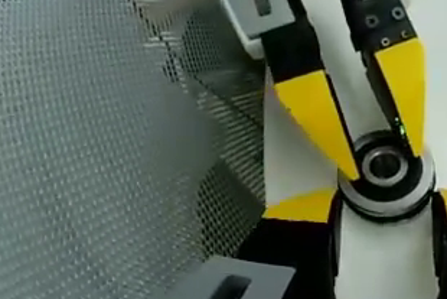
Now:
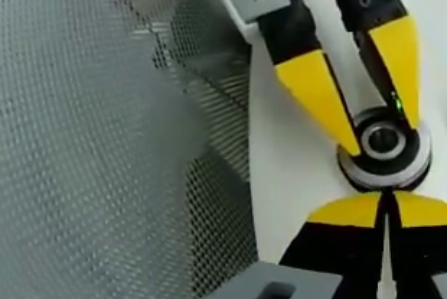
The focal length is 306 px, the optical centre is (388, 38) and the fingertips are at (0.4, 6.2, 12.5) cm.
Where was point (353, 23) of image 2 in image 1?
[360, 43]
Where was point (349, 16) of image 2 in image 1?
[356, 36]
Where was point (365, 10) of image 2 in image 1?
[372, 31]
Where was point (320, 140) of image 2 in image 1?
[322, 163]
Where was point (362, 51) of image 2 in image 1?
[369, 72]
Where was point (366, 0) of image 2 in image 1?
[374, 20]
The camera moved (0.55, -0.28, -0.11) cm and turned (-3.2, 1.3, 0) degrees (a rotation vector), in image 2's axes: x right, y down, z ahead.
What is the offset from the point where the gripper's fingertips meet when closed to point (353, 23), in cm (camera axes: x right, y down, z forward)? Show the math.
In image 1: (360, 43)
Lens distortion: small
Corrected for the turn = (360, 43) rotated by (3.2, -1.3, 0) degrees = (353, 26)
Disparity in y = 26 - 23 = 3 px, too small to triangulate
Estimated depth ≈ 13.5 cm
Right of the camera = (x - centre x) · depth / focal length = (353 - 388) · 13.5 / 306 = -1.5 cm
Down from the camera = (y - centre y) · depth / focal length = (23 - 38) · 13.5 / 306 = -0.7 cm
Offset = (right, down, depth) - fingertips = (-1.5, -0.7, 13.5) - (0.4, 6.2, 12.5) = (-1.9, -6.9, 1.0) cm
Between the fingers? no
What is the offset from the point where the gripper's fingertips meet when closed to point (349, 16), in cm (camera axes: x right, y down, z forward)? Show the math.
In image 1: (356, 36)
Lens distortion: small
Corrected for the turn = (356, 36) rotated by (3.2, -1.3, 0) degrees = (349, 19)
Disparity in y = 19 - 16 = 3 px, too small to triangulate
Estimated depth ≈ 13.6 cm
Right of the camera = (x - centre x) · depth / focal length = (349 - 388) · 13.6 / 306 = -1.7 cm
Down from the camera = (y - centre y) · depth / focal length = (16 - 38) · 13.6 / 306 = -1.0 cm
Offset = (right, down, depth) - fingertips = (-1.7, -1.0, 13.6) - (0.4, 6.2, 12.5) = (-2.1, -7.2, 1.1) cm
Between the fingers? no
